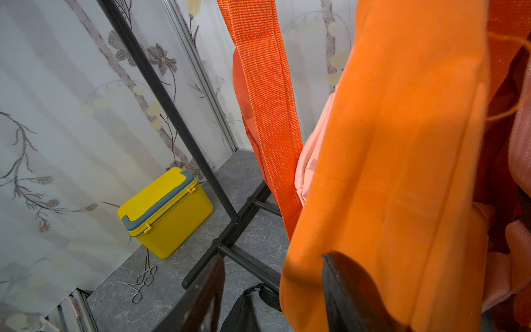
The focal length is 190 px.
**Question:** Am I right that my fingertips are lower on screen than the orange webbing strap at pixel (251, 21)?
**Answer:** yes

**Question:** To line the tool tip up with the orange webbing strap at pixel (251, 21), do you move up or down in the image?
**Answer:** up

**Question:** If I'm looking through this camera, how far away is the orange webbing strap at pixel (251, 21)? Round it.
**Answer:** 13 cm

